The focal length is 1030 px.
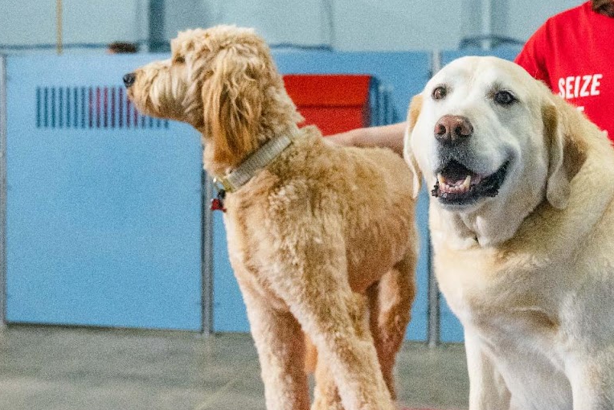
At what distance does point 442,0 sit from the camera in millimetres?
10567

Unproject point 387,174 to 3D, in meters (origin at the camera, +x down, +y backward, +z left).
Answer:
(-0.07, -2.52, -0.20)

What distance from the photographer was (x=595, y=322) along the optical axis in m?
1.37

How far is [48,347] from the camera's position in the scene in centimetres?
568

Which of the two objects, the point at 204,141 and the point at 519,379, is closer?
the point at 519,379

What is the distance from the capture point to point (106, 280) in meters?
6.02

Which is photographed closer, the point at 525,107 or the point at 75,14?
the point at 525,107

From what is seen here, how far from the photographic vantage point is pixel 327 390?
249cm

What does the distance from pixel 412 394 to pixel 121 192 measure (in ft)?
7.15

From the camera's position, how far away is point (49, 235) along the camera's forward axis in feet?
19.9

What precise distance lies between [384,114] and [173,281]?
5.10 ft

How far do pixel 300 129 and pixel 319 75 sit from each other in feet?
10.0

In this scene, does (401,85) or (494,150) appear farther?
(401,85)

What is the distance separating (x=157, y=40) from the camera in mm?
10906

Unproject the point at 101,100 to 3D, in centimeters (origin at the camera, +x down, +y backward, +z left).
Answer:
(-61, -592, 120)

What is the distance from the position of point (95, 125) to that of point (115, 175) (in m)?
0.32

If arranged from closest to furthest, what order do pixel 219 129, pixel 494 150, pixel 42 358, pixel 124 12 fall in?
pixel 494 150 < pixel 219 129 < pixel 42 358 < pixel 124 12

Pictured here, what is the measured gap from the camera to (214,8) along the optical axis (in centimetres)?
1082

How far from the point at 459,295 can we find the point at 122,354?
430 centimetres

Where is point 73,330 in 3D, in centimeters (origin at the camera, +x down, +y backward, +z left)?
(75, -609, 139)

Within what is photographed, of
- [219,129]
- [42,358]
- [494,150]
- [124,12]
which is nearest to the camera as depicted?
[494,150]

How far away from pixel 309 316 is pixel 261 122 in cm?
45

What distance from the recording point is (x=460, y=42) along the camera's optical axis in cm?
1048
